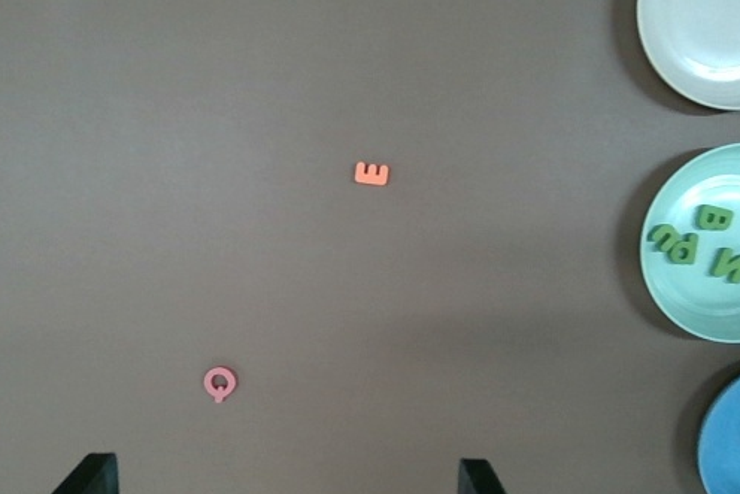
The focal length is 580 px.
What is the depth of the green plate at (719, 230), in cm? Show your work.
Physical size ~ 19.2 cm
Edges: (719, 148), (719, 341)
Size in pixels = 341 - 148 = 193 px
Depth = focal length * physical size / size in pixels = 580 * 19.2 / 193 = 57.7 cm
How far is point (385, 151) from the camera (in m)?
0.585
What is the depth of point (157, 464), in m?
0.630
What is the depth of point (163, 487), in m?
0.633
